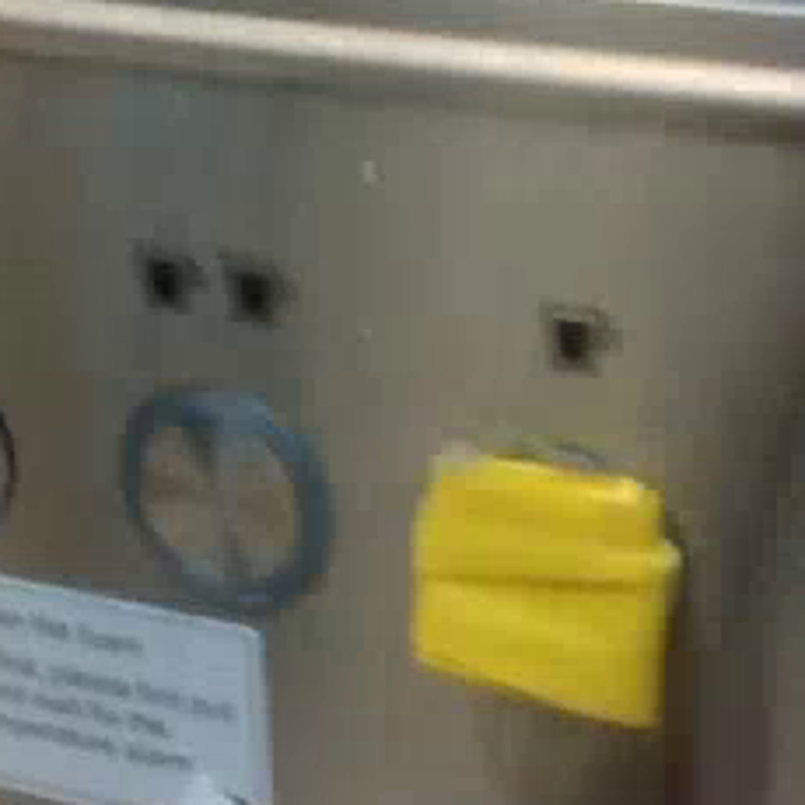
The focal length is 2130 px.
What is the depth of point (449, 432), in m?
0.17
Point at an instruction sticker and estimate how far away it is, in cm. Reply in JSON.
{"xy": [68, 694], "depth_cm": 20.2}
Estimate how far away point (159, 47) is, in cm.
16.6
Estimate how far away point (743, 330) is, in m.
0.16
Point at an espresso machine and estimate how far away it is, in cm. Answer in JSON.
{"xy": [589, 253], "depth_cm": 16.0}
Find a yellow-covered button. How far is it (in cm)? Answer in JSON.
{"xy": [547, 568], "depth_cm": 17.0}
